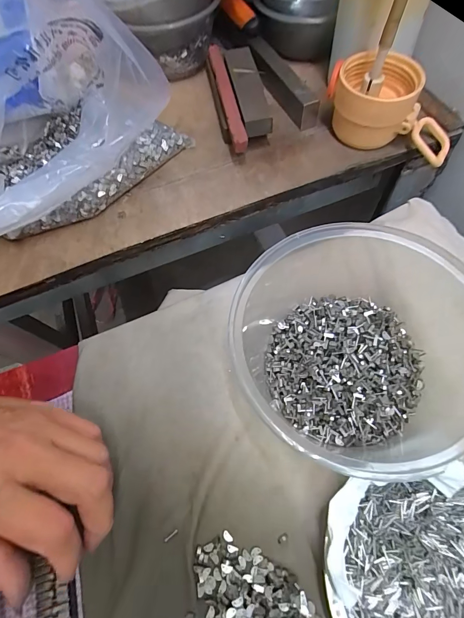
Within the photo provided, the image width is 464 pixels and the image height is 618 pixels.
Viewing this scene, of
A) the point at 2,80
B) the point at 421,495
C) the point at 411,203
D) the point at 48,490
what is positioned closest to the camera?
the point at 48,490

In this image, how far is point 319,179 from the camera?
29.3 cm

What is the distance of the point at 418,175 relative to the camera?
0.330 metres

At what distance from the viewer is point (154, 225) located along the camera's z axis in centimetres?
28.1

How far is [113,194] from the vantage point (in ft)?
0.944

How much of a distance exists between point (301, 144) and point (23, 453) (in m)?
0.307

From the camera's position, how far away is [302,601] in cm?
18.5

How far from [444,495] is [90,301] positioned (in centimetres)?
31.4

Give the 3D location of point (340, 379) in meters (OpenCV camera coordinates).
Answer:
(0.069, 0.046, 0.222)

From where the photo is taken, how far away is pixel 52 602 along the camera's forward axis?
18.8 centimetres

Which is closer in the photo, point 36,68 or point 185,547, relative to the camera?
point 185,547

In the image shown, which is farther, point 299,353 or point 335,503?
point 299,353

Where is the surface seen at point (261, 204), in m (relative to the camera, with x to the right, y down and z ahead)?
(0.024, -0.088, 0.290)

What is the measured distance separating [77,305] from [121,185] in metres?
0.124

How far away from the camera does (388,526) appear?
0.192 m

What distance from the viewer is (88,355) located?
26.7cm

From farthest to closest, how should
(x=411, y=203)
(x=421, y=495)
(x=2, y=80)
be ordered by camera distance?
(x=411, y=203) → (x=2, y=80) → (x=421, y=495)

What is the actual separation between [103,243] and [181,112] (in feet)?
0.535

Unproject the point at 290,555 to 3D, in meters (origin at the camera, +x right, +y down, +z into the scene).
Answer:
(0.033, 0.139, 0.195)

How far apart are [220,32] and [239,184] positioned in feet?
0.592

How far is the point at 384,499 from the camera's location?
198mm

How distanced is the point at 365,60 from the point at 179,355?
0.281 metres

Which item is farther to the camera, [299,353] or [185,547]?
[299,353]
